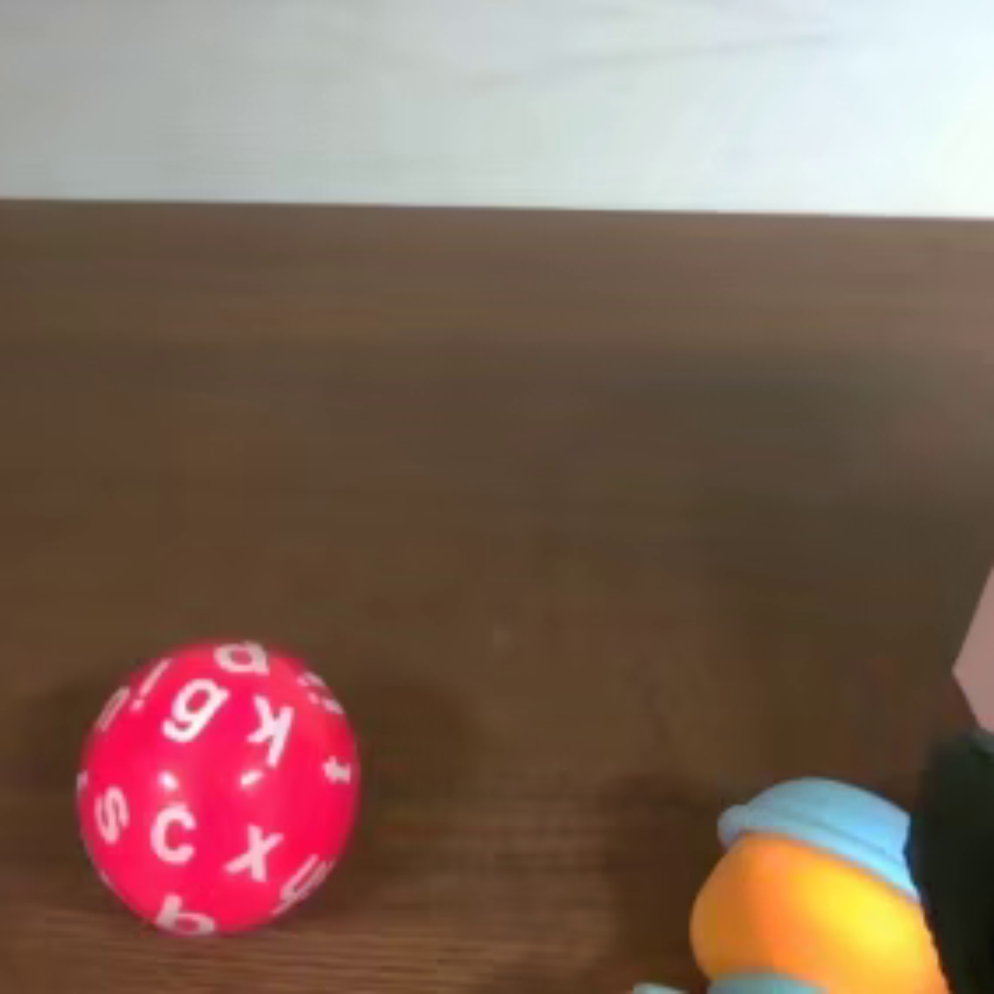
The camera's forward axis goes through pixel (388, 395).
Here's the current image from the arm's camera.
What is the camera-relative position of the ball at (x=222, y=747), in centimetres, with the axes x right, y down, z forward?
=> (-3.5, 7.4, 24.0)
